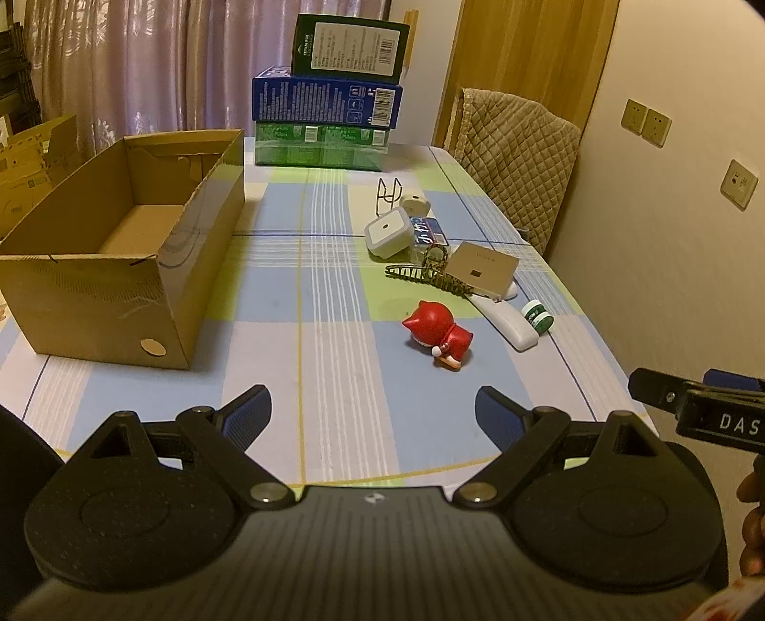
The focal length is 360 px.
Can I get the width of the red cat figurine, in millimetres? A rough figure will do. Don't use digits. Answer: thirty-seven millimetres
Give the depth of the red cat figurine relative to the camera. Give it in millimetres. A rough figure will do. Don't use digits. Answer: three hundred forty-two millimetres
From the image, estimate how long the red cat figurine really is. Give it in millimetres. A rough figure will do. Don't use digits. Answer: sixty-five millimetres
